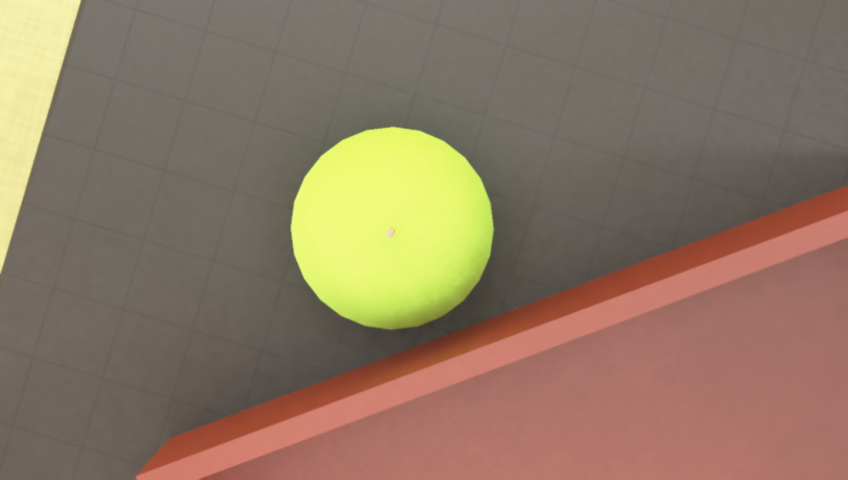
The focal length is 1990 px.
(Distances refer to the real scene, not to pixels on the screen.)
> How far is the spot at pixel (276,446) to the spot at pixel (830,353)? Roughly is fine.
~7in
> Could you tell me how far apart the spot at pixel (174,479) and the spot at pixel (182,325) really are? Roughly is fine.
~3in
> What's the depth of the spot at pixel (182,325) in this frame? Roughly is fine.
~25in
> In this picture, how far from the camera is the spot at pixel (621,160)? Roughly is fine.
~25in
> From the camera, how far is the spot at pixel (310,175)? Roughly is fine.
~24in
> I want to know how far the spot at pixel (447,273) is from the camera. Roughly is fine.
~23in
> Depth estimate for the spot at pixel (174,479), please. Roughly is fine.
~22in
